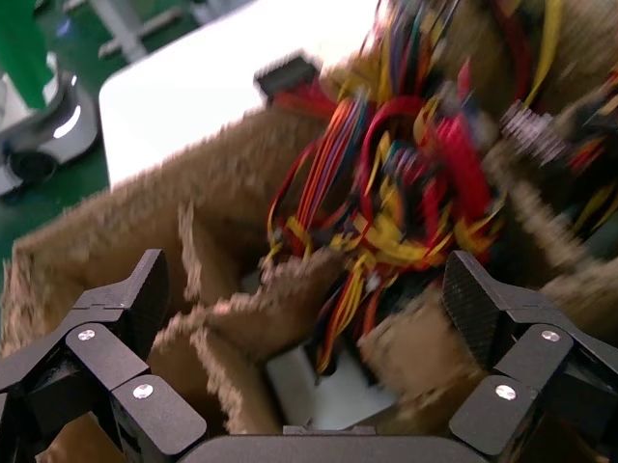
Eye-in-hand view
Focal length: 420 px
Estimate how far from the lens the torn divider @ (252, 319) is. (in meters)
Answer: About 0.257 m from the camera.
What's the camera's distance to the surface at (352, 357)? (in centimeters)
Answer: I'd estimate 30.6 cm.
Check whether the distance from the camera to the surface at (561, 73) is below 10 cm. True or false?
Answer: false
